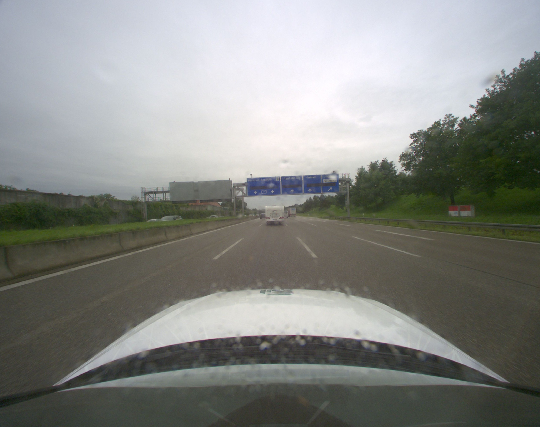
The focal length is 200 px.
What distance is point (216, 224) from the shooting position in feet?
73.7

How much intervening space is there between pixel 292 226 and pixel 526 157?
2019 cm

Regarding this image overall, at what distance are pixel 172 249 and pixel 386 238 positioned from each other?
11364mm

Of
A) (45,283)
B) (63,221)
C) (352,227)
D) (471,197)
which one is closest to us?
(45,283)

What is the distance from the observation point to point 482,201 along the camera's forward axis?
27285mm

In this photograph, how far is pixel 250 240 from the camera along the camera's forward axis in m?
11.4

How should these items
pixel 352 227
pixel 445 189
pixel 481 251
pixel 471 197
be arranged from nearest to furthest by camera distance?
1. pixel 481 251
2. pixel 352 227
3. pixel 445 189
4. pixel 471 197

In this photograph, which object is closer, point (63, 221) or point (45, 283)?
point (45, 283)

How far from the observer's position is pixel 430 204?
35.3 meters

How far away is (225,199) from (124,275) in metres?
50.2

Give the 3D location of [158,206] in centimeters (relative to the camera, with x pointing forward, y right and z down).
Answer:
(6089, -3488, -164)

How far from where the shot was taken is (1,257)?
192 inches

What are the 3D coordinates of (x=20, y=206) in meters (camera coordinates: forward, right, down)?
(27.76, -34.80, -0.75)

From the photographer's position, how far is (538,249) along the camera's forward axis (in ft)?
25.2

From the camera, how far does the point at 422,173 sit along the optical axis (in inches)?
1077

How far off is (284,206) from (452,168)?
69.4 ft

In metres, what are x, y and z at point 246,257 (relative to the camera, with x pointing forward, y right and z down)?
(7.16, -0.96, 1.57)

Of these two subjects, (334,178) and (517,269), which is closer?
(517,269)

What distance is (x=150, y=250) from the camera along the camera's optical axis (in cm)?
868

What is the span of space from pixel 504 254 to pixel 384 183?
45421 millimetres

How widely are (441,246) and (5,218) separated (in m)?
45.3

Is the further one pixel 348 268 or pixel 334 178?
pixel 334 178

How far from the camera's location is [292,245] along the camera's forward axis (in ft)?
31.0
